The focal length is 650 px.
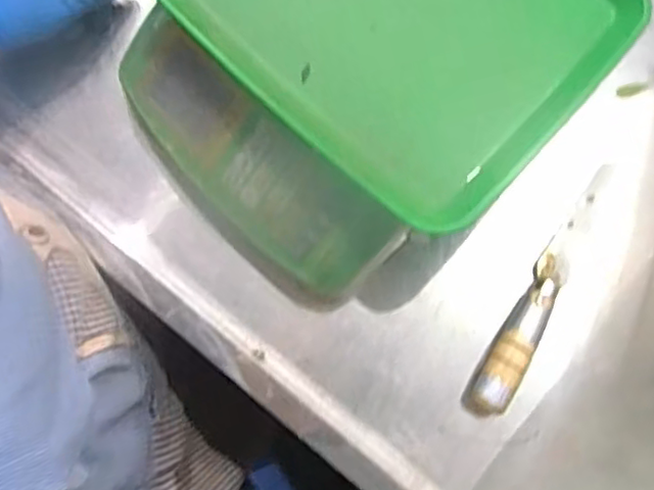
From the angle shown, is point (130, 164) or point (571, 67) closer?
point (571, 67)

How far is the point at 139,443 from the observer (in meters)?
0.454

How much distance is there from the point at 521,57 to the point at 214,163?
0.724ft

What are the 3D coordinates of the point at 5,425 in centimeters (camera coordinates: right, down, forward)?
(-12.0, 6.5, 28.2)

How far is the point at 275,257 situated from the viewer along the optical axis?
463mm

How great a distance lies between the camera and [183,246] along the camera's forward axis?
0.500 metres

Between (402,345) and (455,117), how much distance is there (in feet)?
0.569

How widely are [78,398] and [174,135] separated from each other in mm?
197

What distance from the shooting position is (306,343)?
1.580ft

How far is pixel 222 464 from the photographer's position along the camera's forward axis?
0.596m

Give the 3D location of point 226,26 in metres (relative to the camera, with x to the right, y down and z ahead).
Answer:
(-0.063, -0.140, 0.408)

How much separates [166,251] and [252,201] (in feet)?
0.285

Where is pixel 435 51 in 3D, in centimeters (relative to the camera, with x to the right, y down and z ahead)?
(6.9, -12.4, 39.8)

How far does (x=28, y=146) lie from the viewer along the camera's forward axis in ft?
1.693

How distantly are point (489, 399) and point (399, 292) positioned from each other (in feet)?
0.352

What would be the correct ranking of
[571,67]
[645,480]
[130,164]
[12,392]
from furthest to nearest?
[130,164]
[645,480]
[571,67]
[12,392]

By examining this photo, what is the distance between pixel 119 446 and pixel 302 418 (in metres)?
0.110

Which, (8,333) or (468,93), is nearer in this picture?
(8,333)

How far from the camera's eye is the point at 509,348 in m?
0.445

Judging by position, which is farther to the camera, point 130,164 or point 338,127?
point 130,164

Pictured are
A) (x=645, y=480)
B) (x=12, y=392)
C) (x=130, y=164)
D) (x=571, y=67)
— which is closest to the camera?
(x=12, y=392)

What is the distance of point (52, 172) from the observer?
0.517m

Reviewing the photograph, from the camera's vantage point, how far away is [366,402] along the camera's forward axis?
471 millimetres
